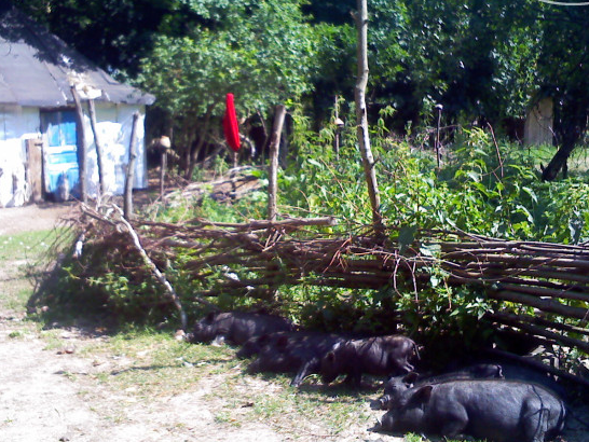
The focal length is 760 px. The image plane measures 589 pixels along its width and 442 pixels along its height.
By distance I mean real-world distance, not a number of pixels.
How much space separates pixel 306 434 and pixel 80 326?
3.35 metres

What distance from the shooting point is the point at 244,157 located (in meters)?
18.9

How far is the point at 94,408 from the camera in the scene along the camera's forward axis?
17.1ft

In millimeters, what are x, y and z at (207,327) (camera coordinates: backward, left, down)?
(-6578, 750, 917)

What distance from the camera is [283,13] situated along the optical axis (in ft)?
54.4

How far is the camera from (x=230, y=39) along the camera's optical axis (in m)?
16.2

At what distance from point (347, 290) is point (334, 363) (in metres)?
1.10

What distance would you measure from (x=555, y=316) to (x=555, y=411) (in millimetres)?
1416

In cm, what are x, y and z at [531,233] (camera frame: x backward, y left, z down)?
(-607, -189, 10)

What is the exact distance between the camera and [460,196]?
5.85 metres

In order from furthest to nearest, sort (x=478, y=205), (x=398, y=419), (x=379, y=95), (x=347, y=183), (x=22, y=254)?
1. (x=379, y=95)
2. (x=22, y=254)
3. (x=347, y=183)
4. (x=478, y=205)
5. (x=398, y=419)

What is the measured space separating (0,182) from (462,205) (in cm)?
1118

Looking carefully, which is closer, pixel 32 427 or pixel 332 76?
pixel 32 427

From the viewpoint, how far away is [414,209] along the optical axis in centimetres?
566

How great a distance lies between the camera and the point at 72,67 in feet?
51.9

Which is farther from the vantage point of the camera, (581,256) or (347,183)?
(347,183)

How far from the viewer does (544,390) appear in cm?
453

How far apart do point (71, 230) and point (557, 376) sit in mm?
5474

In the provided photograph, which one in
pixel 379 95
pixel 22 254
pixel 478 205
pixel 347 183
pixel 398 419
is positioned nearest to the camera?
pixel 398 419

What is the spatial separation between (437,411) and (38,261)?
5.61 metres

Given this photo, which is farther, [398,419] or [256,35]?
[256,35]

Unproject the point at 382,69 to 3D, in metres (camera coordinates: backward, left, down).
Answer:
(-17.24, -2.00, -3.46)

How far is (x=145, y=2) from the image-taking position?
16.6 meters
